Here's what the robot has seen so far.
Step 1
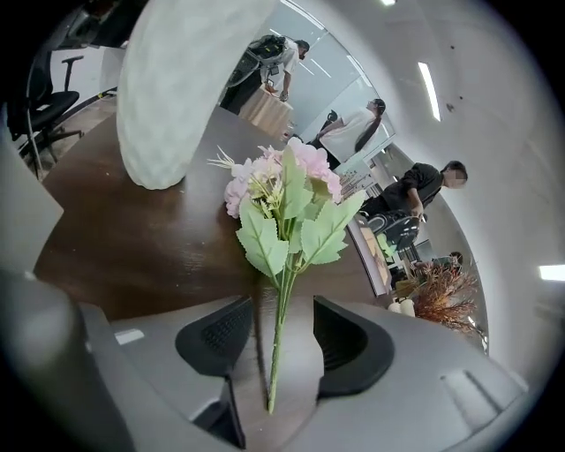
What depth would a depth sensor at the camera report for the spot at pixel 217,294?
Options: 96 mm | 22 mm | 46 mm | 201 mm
96 mm
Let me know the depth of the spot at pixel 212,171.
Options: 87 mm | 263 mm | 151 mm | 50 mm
151 mm
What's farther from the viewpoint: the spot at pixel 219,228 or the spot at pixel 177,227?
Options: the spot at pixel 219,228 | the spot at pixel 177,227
the spot at pixel 219,228
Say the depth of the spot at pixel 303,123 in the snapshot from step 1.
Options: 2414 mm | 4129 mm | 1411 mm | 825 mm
2414 mm
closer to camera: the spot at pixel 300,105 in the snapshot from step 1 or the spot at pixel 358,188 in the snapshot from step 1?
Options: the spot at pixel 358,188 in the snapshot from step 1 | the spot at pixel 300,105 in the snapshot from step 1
the spot at pixel 358,188 in the snapshot from step 1
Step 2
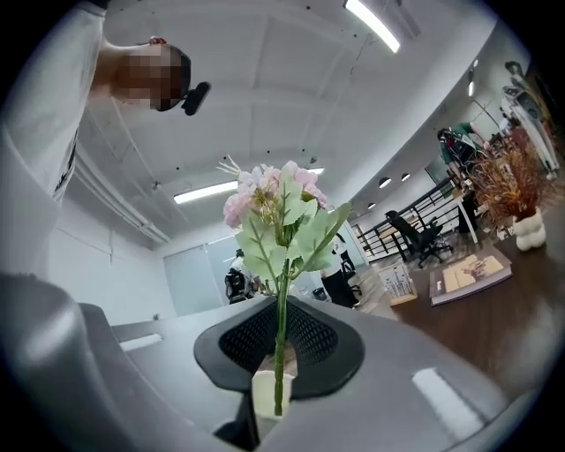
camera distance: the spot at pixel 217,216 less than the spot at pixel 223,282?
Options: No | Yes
No
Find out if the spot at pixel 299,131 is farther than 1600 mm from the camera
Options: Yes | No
Yes
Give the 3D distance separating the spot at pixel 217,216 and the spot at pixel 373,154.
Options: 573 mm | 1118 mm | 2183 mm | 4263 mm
4263 mm
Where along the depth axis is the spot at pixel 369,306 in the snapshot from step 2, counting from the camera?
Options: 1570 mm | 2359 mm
1570 mm
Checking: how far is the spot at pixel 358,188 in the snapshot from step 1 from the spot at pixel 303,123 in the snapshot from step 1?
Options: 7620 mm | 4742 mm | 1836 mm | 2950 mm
2950 mm
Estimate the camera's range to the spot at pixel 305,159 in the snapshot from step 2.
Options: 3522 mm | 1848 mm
3522 mm
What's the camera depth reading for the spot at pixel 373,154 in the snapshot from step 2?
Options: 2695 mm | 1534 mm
2695 mm
